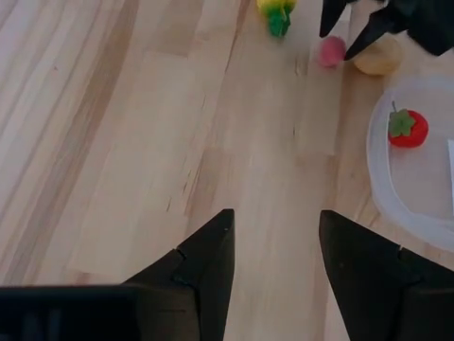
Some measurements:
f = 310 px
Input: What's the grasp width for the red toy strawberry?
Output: 38 millimetres
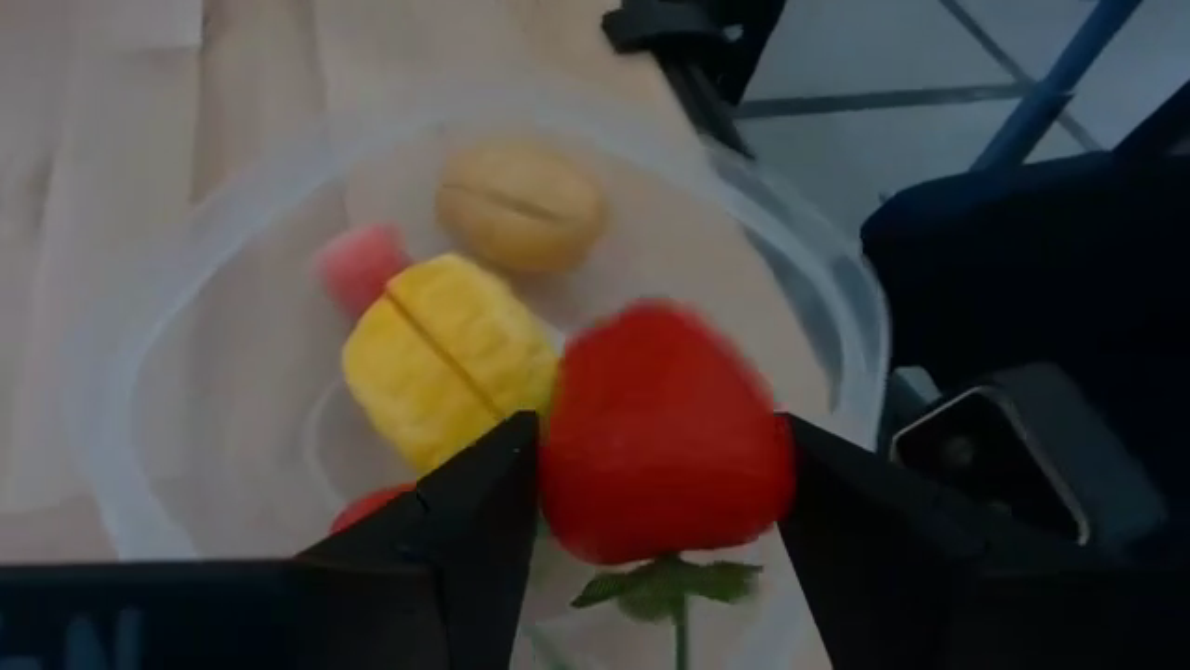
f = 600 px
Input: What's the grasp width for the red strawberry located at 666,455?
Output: 34 millimetres
